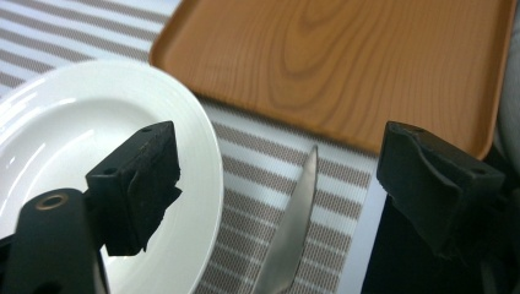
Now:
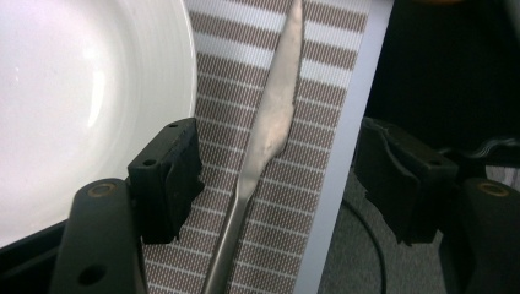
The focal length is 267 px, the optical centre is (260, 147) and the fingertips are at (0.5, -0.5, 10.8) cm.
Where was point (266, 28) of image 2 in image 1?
[285, 176]
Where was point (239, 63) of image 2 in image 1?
[260, 202]
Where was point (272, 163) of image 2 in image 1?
out of view
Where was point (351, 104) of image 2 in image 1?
[356, 253]
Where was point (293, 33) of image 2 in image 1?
[307, 184]
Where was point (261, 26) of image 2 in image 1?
[282, 174]
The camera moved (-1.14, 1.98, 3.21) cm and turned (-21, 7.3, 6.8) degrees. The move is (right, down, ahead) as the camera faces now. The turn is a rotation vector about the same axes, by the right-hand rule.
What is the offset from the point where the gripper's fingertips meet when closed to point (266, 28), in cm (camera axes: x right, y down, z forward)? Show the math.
Same point in image 1: (285, 176)
Lens distortion: small
Corrected for the turn = (285, 176) rotated by (21, -7.3, -6.8) degrees = (248, 75)
Disparity in y = 75 - 28 = 47 px
Pixels from centre = 75 - 147 = -72 px
Depth = (focal length × move down - pixels from centre × move ahead) / disparity = (267 × 1.98 - (-72) × 3.21) / 47 = (528.66 - (-231.12)) / 47 = 759.78 / 47 = 16.2 cm
Right of the camera = (x - centre x) × depth / focal length = (266 - 260) × 16.2 / 267 = 0.4 cm
Down from the camera = (y - centre y) × depth / focal length = (28 - 147) × 16.2 / 267 = -7.2 cm
Offset = (right, down, depth) - fingertips = (0.4, -7.2, 16.2) - (0.5, -0.5, 10.8) = (-0.1, -6.7, 5.4) cm
Would the fingertips close on that exact spot? no
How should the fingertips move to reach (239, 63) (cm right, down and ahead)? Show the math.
Same point in image 1: (260, 202)
Lens distortion: small
Corrected for the turn = (260, 202) rotated by (21, -7.3, -6.8) degrees = (226, 105)
Disparity in y = 105 - 63 = 42 px
Pixels from centre = 105 - 147 = -42 px
Depth = (focal length × move down - pixels from centre × move ahead) / disparity = (267 × 1.98 - (-42) × 3.21) / 42 = (528.66 - (-134.82)) / 42 = 663.48 / 42 = 15.8 cm
Right of the camera = (x - centre x) × depth / focal length = (239 - 260) × 15.8 / 267 = -1.2 cm
Down from the camera = (y - centre y) × depth / focal length = (63 - 147) × 15.8 / 267 = -5.0 cm
Offset = (right, down, depth) - fingertips = (-1.2, -5.0, 15.8) - (0.5, -0.5, 10.8) = (-1.7, -4.5, 5.0) cm
Would the fingertips close on that exact spot? no
